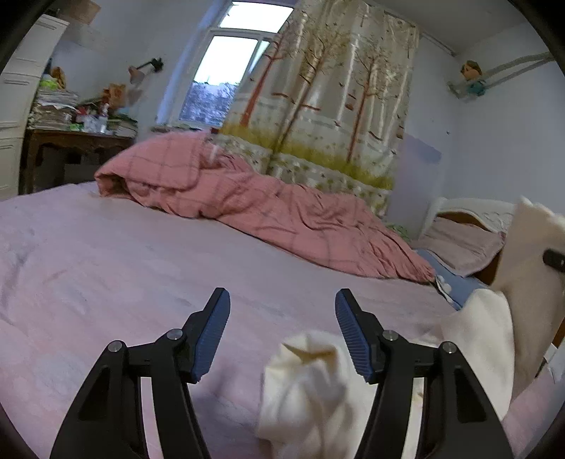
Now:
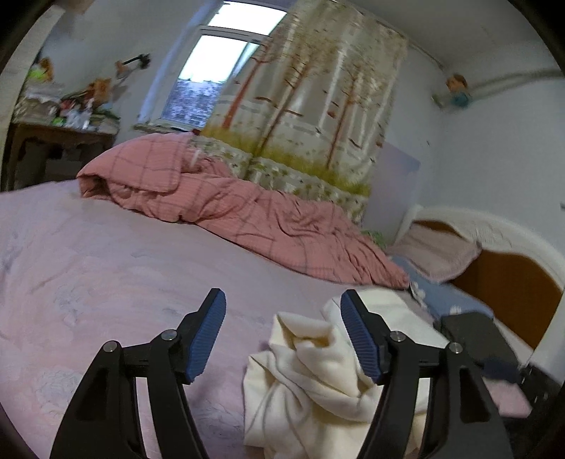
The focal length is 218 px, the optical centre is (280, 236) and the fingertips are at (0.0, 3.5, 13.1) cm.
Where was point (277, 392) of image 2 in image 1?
[295, 382]
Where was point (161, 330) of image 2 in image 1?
[166, 329]
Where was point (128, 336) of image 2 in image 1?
[138, 326]
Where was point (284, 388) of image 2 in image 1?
[302, 380]
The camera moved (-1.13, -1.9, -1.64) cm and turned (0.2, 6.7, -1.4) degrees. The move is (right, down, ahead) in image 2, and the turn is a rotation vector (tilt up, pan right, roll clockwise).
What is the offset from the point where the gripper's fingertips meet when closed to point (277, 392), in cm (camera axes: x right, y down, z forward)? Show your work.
Same point in image 1: (295, 382)
Lens distortion: too large to triangulate
Estimated depth ≈ 17.5 cm
Right of the camera ≈ -0.3 cm
Down from the camera ≈ 15.4 cm
Offset = (right, down, depth) - fingertips = (-0.3, 15.4, 17.5) - (0.0, 3.5, 13.1) = (-0.3, 11.9, 4.4) cm
If I closed now, would that point be between the fingertips? no
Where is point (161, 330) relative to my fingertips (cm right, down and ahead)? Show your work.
Same point in image 1: (166, 329)
Lens distortion: too large to triangulate
Estimated depth ≈ 25.0 cm
Right of the camera ≈ -16.7 cm
Down from the camera ≈ 13.1 cm
Offset = (right, down, depth) - fingertips = (-16.7, 13.1, 25.0) - (0.0, 3.5, 13.1) = (-16.7, 9.6, 11.9) cm
If I closed now, would that point be between the fingertips? no
